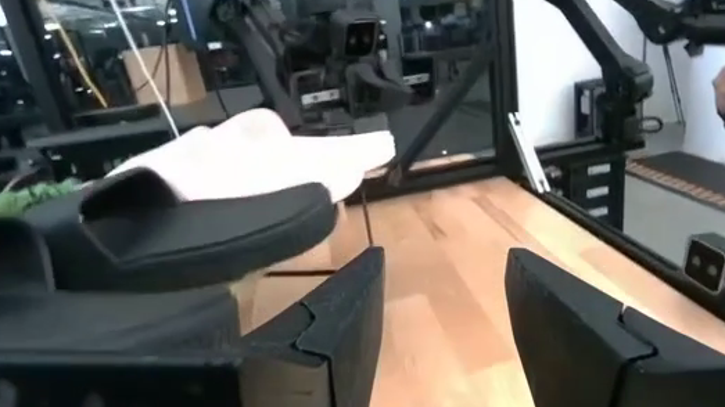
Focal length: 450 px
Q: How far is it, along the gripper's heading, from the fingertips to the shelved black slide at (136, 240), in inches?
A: 5.7 inches from the fingertips.
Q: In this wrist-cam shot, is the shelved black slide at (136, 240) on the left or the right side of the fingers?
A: Left.
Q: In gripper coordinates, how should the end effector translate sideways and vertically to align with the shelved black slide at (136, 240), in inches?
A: The gripper should go 6.8 inches left and 2.6 inches down.
